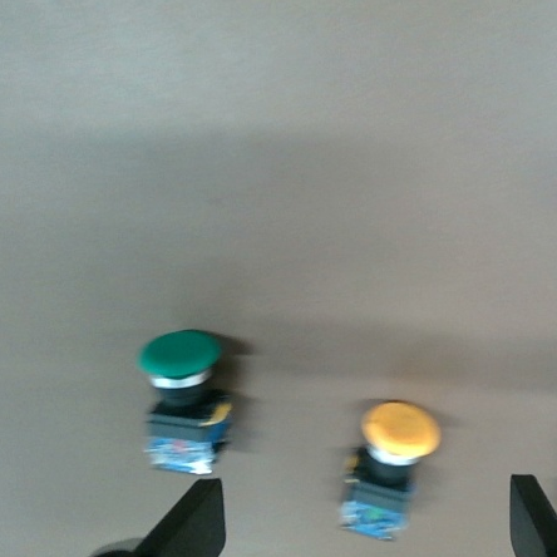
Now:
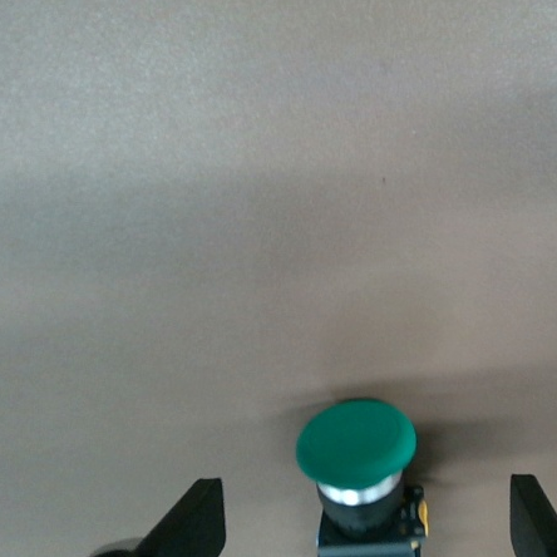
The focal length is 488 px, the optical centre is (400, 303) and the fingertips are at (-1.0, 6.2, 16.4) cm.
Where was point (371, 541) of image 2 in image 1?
[181, 415]
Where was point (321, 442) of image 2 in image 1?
[157, 351]
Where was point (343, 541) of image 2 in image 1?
[163, 412]
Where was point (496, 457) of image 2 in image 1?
[278, 385]
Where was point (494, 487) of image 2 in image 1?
[278, 406]
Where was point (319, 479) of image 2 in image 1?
[148, 372]
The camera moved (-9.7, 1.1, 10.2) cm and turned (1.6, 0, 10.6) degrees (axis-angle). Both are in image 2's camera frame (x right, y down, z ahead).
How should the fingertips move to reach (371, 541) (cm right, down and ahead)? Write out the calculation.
Match in image 1: (181, 415)
Lens distortion: small
Corrected for the turn = (181, 415) rotated by (-1.6, 0, -10.6) degrees = (205, 468)
Shift in x = 205 - 371 = -166 px
Pixels from centre = 205 - 400 = -195 px
Depth = (focal length * move right - pixels from centre * move ahead) / shift = (488 * (-9.7) - (-195) * 10.2) / (-166) = (-4733.6 - (-1989)) / (-166) = -2744.6 / (-166) = 16.5 cm
Right of the camera = (x - centre x) * depth / focal length = (371 - 400) * 16.5 / 488 = -1.0 cm
Down from the camera = (y - centre y) * depth / focal length = (541 - 303) * 16.5 / 488 = 8.0 cm
From the fingertips = (right, down, depth) - fingertips = (-1.0, 8.0, 16.5) - (-1.0, 6.2, 16.4) = (0.0, 1.8, 0.1) cm
If I closed now, would that point be between the fingertips? no
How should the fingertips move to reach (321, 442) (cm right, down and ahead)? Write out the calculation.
Match in image 1: (157, 351)
Lens distortion: small
Corrected for the turn = (157, 351) rotated by (-1.6, 0, -10.6) degrees = (170, 409)
Shift in x = 170 - 321 = -151 px
Pixels from centre = 170 - 400 = -230 px
Depth = (focal length * move right - pixels from centre * move ahead) / shift = (488 * (-9.7) - (-230) * 10.2) / (-151) = (-4733.6 - (-2346)) / (-151) = -2387.6 / (-151) = 15.8 cm
Right of the camera = (x - centre x) * depth / focal length = (321 - 400) * 15.8 / 488 = -2.6 cm
Down from the camera = (y - centre y) * depth / focal length = (442 - 303) * 15.8 / 488 = 4.5 cm
From the fingertips = (right, down, depth) - fingertips = (-2.6, 4.5, 15.8) - (-1.0, 6.2, 16.4) = (-1.6, -1.7, -0.6) cm
If I closed now, would that point be between the fingertips? no
